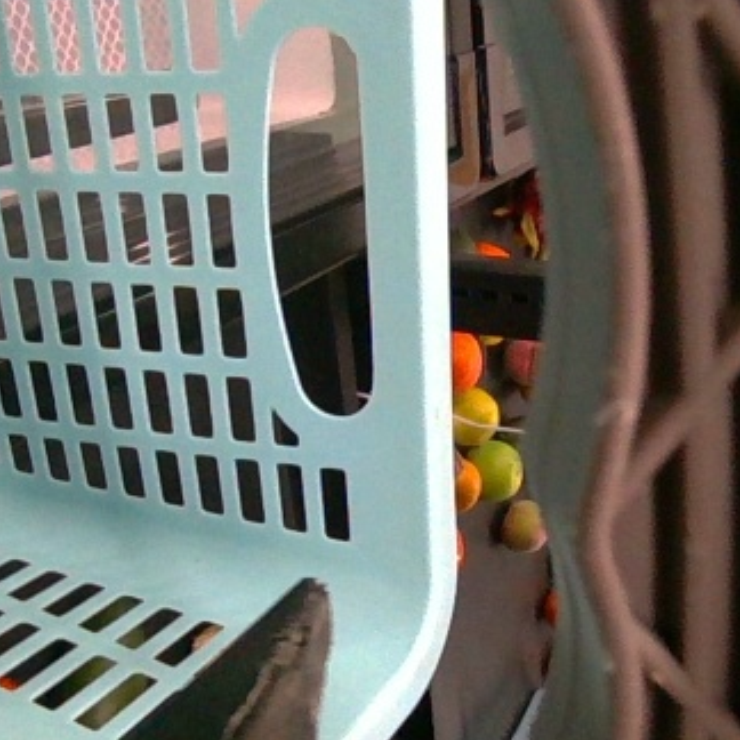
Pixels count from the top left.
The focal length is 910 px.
Operator: distance left right from fingers to the teal basket seen at (x=58, y=469)? [cm]
Robot: left 16.4 centimetres
Operator: How far should I advance the hand so its fingertips are level with the teal basket seen at (x=58, y=469)? [cm]
Robot: 19.1 centimetres
